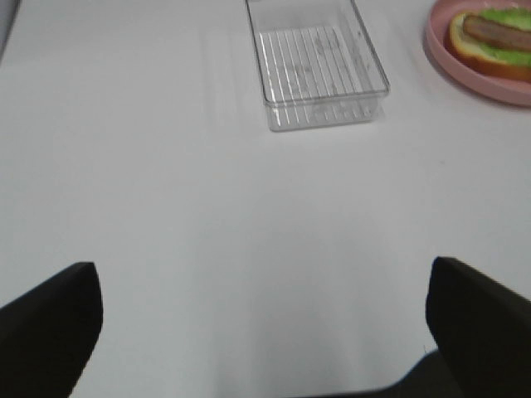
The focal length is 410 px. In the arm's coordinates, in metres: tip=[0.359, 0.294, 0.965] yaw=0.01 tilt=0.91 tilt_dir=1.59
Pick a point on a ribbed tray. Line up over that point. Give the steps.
Ribbed tray: at (319, 63)
Where the gripper would land: (262, 375)
Gap right in the picture ~ 0.072 m
Gap up in the picture ~ 0.359 m
Picture right, in the arm's axes = (cos(yaw), sin(yaw)) = (cos(0.01), sin(0.01)) = (1.000, 0.010)
Picture up, in the arm's axes = (-sin(yaw), cos(yaw)) = (-0.010, 1.000)
Move = gap right * picture right + gap up * picture up = 0.072 * (1.000, 0.010) + 0.359 * (-0.010, 1.000) = (0.068, 0.360) m
Target = tip + move = (0.359, 0.294) + (0.068, 0.360) = (0.427, 0.654) m
Length of the move = sqrt(0.068**2 + 0.360**2) = 0.366 m
Lined up already (within 0.02 m)? 0.366 >= 0.02, so no
